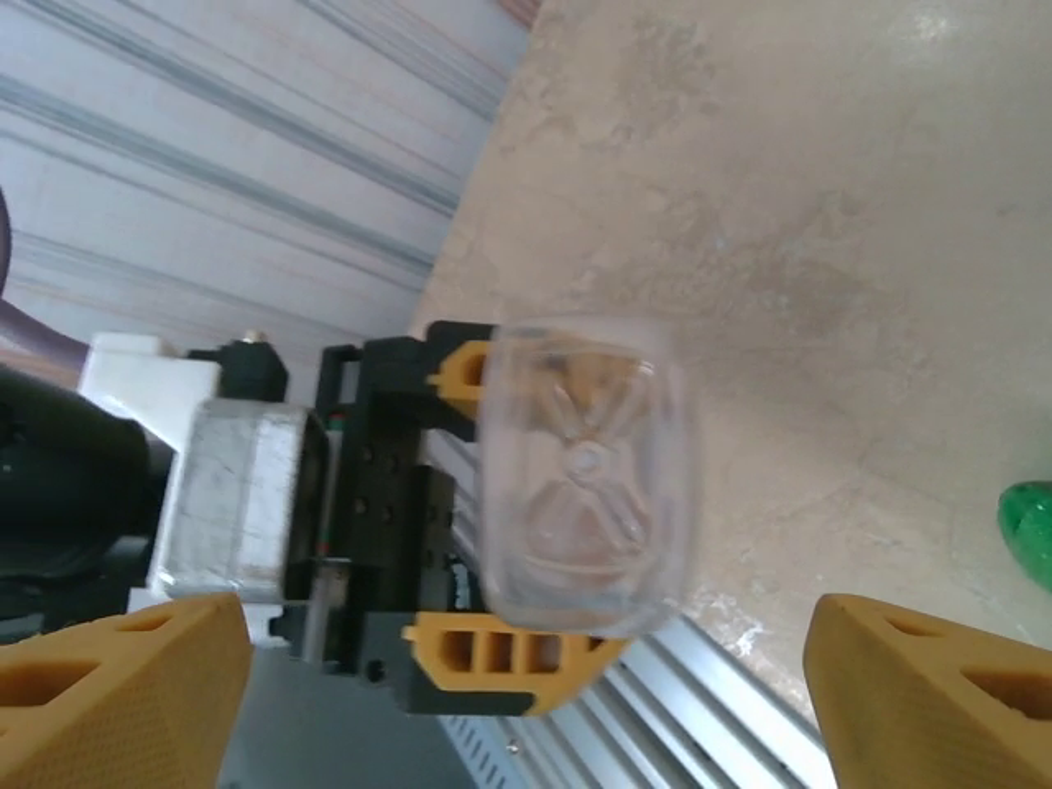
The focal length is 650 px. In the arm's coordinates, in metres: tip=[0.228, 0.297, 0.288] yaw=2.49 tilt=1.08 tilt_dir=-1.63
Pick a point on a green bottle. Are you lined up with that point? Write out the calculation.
Green bottle: pixel (1024, 508)
Where the gripper would land if lowered vertically: (1006, 631)
Error right in the picture ≈ 0.021 m
Error up in the picture ≈ 0.045 m
Picture right, in the arm's axes = (cos(yaw), sin(yaw)) = (cos(2.49), sin(2.49)) = (-0.795, 0.606)
Picture up, in the arm's axes = (-sin(yaw), cos(yaw)) = (-0.606, -0.795)
Move = error right · picture right + error up · picture up = 0.021 · (-0.795, 0.606) + 0.045 · (-0.606, -0.795) = (-0.044, -0.023) m
New position = tip + move = (0.228, 0.297) + (-0.044, -0.023) = (0.184, 0.274) m
Distance to move = √((-0.044)² + (-0.023)²) = 0.050 m
Lined up (within 0.02 m)? 0.050 ≥ 0.02, so no
